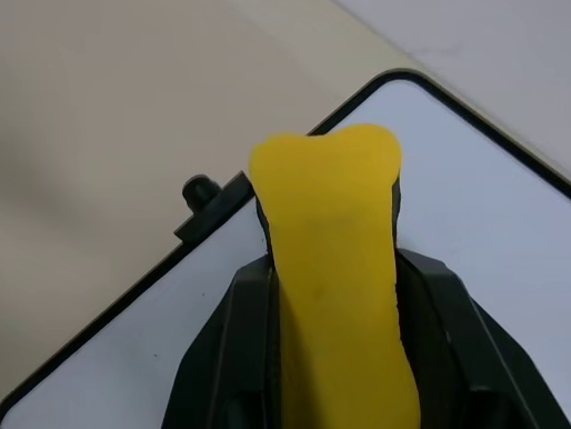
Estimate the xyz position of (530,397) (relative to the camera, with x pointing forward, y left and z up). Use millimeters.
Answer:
(60, -35, -26)

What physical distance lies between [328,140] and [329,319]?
0.037 metres

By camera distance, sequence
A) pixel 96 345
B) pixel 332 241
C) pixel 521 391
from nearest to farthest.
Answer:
pixel 521 391, pixel 332 241, pixel 96 345

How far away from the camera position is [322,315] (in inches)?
3.26

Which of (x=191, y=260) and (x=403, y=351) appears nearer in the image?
(x=403, y=351)

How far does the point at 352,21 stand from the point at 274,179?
120 mm

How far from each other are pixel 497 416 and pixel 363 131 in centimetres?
5.8

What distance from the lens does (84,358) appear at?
0.122m

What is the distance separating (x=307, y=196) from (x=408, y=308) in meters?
0.030

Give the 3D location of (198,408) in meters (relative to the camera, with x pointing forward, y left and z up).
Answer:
(0.060, 0.012, -0.027)

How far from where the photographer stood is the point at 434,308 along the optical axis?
7.1cm

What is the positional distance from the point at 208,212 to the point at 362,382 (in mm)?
65

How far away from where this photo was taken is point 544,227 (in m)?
0.107

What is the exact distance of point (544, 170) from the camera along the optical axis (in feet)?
0.373

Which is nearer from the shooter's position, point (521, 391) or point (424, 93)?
point (521, 391)

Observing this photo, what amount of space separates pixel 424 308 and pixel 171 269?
3.07 inches

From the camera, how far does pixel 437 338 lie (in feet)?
0.225

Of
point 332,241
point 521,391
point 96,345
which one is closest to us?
point 521,391

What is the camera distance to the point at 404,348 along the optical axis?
0.281ft

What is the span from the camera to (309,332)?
0.083 meters

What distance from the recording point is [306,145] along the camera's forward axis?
3.73 inches

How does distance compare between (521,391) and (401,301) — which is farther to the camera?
(401,301)

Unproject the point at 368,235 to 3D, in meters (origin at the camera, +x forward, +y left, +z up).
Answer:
(0.086, -0.016, -0.004)
